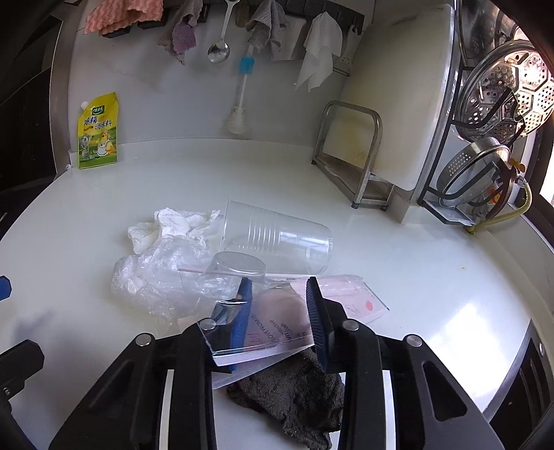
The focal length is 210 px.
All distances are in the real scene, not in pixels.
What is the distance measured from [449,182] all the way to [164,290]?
1.280 feet

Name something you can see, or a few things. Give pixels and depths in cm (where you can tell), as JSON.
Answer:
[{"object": "cutting-board rack", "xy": [350, 156], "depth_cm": 35.9}, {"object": "dark grey rag", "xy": [298, 391], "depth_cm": 10.9}, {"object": "clear plastic cup", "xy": [277, 239]}, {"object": "clear plastic packet", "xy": [277, 329]}, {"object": "steamer rack", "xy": [485, 138]}, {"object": "crumpled clear bag", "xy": [163, 273]}]

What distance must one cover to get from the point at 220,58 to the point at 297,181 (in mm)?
299

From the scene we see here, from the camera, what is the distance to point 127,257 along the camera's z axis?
137 millimetres

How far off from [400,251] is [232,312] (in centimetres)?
27.0

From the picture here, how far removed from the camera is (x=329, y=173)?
431 millimetres

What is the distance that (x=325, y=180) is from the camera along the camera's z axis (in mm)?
426

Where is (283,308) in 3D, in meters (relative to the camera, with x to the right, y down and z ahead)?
(0.003, 0.039, 0.110)

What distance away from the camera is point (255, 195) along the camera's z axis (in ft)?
1.057

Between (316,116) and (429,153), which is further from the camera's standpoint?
(316,116)

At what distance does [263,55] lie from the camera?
0.328 m

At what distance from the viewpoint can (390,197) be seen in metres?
0.350

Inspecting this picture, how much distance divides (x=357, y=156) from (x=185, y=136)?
36.7 centimetres

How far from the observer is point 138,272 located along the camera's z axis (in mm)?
131

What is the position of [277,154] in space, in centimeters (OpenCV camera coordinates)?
(-0.1, -19.6, 48.2)

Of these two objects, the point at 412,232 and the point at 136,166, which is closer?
the point at 412,232

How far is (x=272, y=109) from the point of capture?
0.417 m

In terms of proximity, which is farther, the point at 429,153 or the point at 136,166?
the point at 136,166
